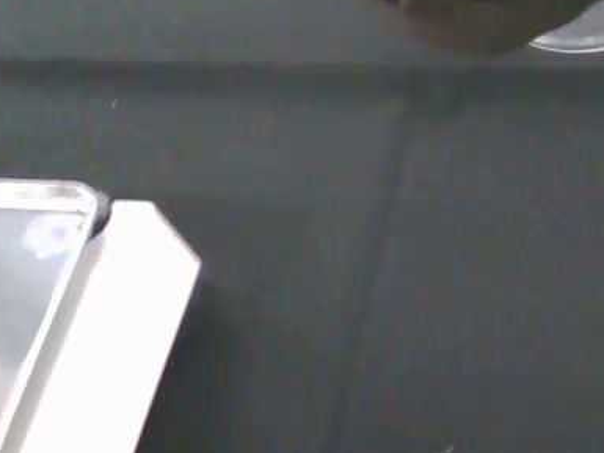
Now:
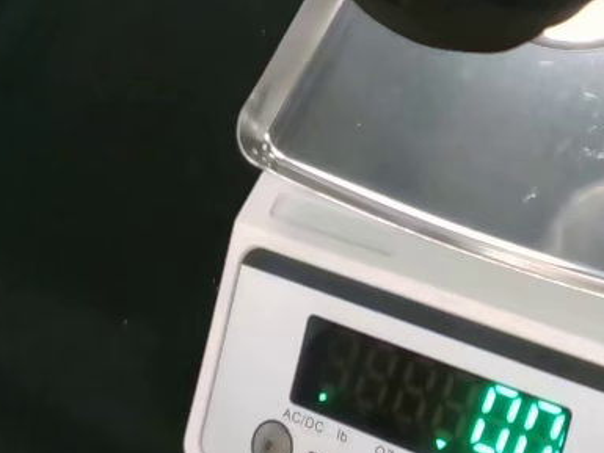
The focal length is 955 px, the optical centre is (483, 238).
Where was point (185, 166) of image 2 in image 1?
out of view
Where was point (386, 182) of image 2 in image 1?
out of view
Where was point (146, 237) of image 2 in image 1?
out of view
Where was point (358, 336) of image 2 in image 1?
out of view
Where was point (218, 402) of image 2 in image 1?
out of view
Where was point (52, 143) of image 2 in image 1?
out of view
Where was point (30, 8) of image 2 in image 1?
out of view
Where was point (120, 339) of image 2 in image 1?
out of view
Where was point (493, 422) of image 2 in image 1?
out of view
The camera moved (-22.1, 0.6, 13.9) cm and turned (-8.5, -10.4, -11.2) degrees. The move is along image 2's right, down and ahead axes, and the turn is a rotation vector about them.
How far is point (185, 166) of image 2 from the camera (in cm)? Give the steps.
In image 1: out of view, so can't triangulate
Depth by eye ≈ 34.3 cm
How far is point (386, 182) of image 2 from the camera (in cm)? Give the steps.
In image 1: out of view, so can't triangulate
Depth by eye ≈ 24.1 cm
